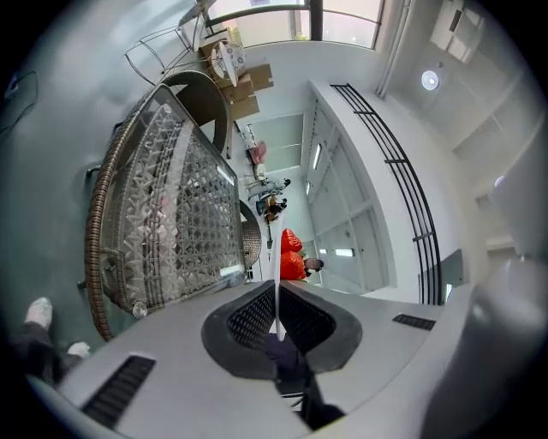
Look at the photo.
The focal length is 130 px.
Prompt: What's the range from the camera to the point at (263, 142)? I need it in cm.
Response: ~450.4cm.

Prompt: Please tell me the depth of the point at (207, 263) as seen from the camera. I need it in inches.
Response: ~14.0in.

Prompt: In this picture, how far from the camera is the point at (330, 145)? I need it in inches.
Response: ~111.9in.

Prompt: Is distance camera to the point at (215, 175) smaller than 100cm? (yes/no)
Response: Yes.

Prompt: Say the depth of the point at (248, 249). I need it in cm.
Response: ~92.7cm.

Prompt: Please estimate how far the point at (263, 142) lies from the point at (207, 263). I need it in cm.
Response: ~513.0cm.

